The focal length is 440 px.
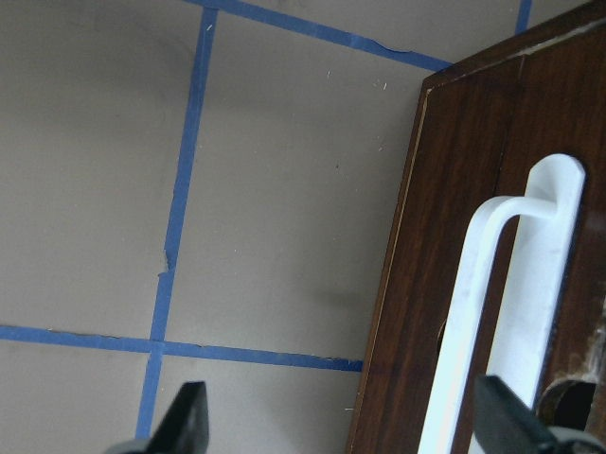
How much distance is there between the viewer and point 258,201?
0.317 metres

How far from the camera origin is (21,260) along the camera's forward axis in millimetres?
286

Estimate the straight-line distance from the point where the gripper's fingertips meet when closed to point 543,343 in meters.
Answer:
0.084

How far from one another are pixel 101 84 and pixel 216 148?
8.3 centimetres

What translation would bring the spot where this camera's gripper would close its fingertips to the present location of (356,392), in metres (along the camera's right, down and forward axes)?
(0.028, 0.075, 0.193)

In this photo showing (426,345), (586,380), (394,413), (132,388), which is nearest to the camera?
(586,380)

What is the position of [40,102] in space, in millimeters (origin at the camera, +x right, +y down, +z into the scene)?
(-171, -78, 278)

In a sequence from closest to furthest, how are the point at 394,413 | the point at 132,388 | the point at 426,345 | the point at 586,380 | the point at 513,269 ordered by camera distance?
the point at 586,380 → the point at 513,269 → the point at 426,345 → the point at 394,413 → the point at 132,388

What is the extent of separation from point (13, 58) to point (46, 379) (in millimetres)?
212

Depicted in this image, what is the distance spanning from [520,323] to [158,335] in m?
0.237

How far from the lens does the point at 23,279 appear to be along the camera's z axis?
288mm

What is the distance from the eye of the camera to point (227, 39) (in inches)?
11.80

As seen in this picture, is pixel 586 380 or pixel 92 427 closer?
pixel 586 380

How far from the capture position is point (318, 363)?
34.2cm

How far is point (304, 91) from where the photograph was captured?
0.316m

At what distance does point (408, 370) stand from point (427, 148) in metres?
0.151

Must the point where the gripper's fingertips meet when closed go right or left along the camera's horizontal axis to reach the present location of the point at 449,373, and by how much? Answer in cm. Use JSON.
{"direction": "right", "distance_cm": 4.7}

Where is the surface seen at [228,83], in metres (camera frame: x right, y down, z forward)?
(-0.055, -0.098, 0.303)

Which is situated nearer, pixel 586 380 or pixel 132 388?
pixel 586 380

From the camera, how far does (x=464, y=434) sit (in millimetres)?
207

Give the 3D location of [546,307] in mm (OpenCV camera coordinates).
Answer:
(95, 33, 173)

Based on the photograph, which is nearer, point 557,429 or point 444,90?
point 557,429

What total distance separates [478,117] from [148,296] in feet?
0.805

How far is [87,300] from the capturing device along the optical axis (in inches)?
11.74

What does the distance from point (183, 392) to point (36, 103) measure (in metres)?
0.235

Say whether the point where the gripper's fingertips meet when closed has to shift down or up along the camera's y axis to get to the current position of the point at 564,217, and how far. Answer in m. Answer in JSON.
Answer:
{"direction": "up", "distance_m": 0.063}

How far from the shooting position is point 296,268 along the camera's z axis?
0.330m
